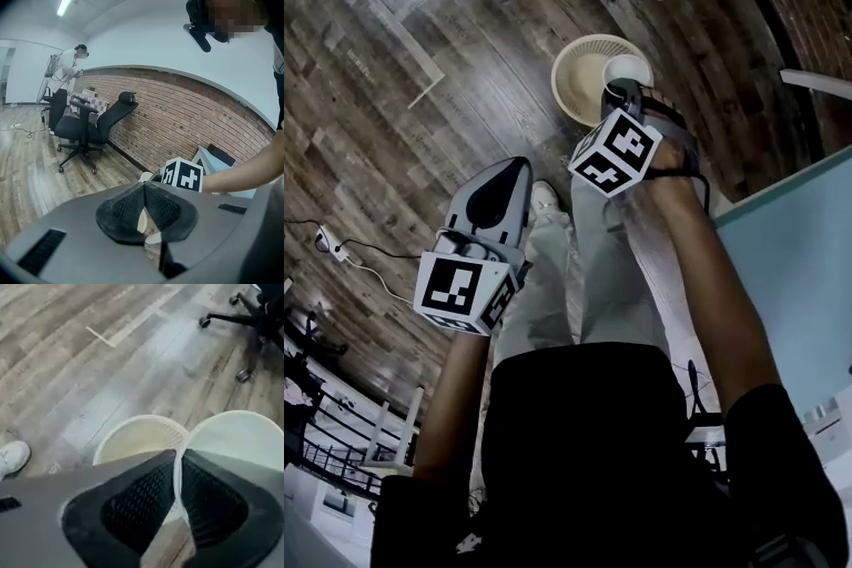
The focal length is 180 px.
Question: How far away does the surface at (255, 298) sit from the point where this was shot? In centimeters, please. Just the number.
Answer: 93.3

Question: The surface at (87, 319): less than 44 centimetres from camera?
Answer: no

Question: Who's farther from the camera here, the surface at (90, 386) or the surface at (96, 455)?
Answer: surface at (90, 386)

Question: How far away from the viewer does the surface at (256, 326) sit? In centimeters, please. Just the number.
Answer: 71.8

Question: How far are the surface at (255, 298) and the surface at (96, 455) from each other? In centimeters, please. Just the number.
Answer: 150.6

